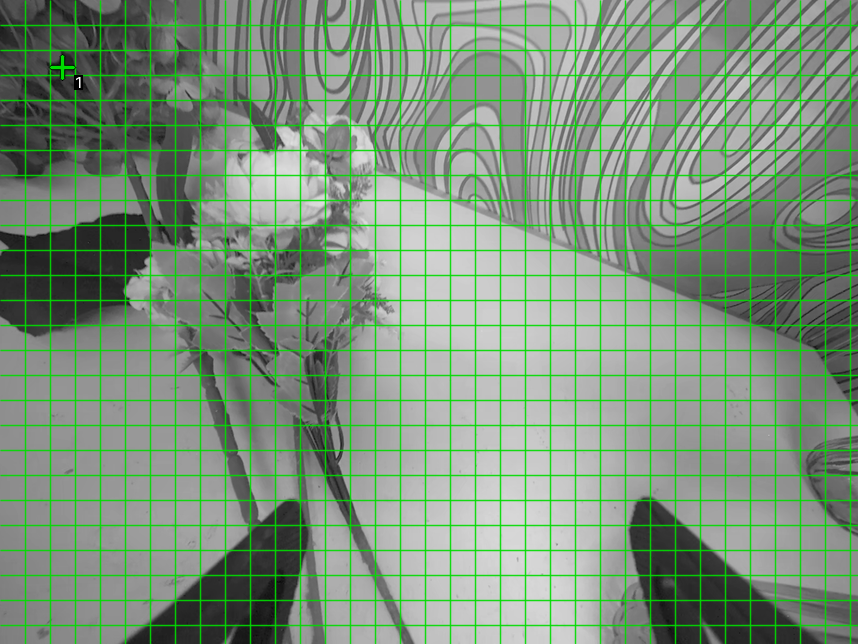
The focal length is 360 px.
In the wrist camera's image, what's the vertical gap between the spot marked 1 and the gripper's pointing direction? The tool-frame vertical offset from the gripper line to the spot marked 1 comes out to 12.1 cm up.
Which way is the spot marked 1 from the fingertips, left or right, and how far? The lateral shift required before the jaws line up with the spot marked 1 is 28.4 cm to the left.
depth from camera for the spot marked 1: The distance between the camera and the spot marked 1 comes out to 25.4 cm.
